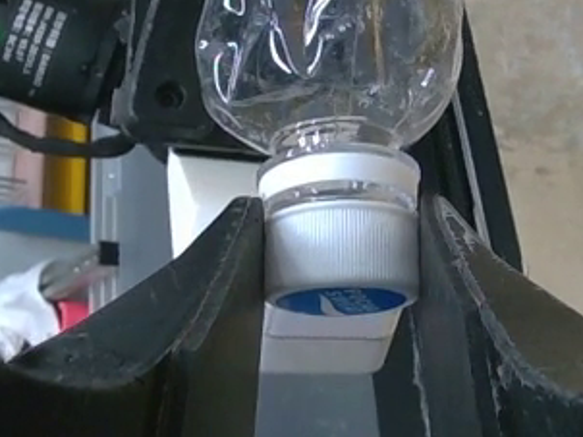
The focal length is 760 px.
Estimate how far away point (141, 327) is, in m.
0.080
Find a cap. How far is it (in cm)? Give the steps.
Position in the image: (342, 240)
Edges: (337, 152), (349, 314)
Size in the image = √((349 - 337)² + (314 - 152)²) = 162 px
Actual size ≈ 2.9 cm
Depth = focal length × actual size / size in the image = 760 × 2.9 / 162 = 13.6 cm
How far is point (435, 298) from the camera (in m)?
0.107
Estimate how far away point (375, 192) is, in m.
0.135
